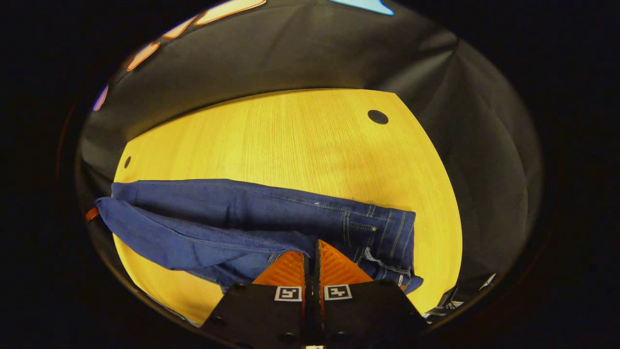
[INFO] the waistband located at column 387, row 247 depth from viewpoint (metres): 0.180
[INFO] lens-to-pixel column 344, row 212 distance (metres): 0.206
[INFO] pixel column 334, row 63 z-depth (metres): 0.265
